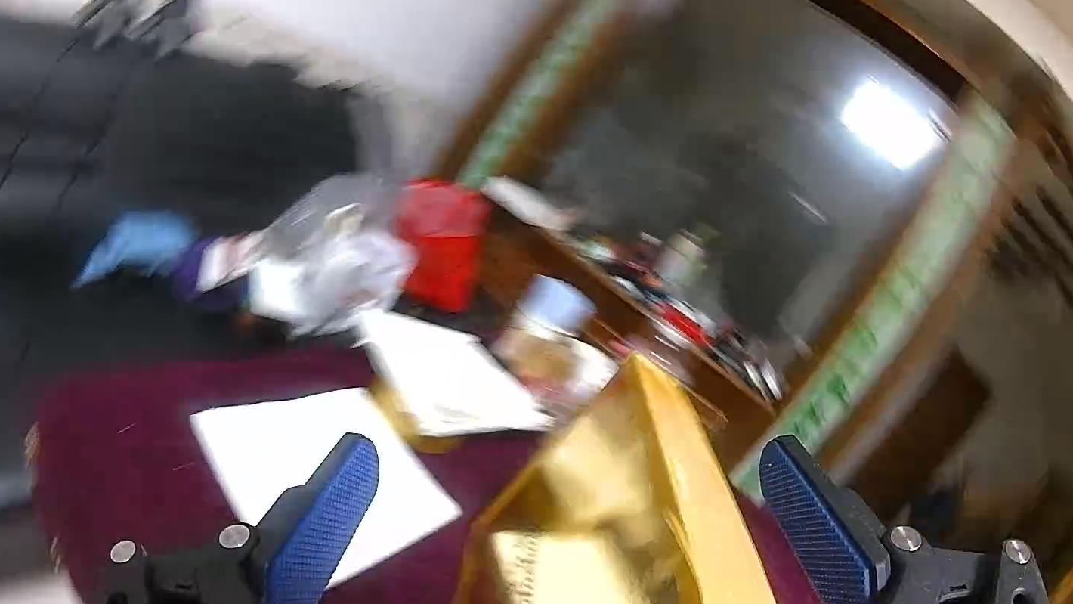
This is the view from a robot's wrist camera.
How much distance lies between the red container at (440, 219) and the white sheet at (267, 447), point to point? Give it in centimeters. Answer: Somewhere around 97.8cm.
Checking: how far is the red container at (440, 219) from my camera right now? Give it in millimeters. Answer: 1206mm, roughly.
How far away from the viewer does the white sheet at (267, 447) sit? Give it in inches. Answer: About 11.6in.
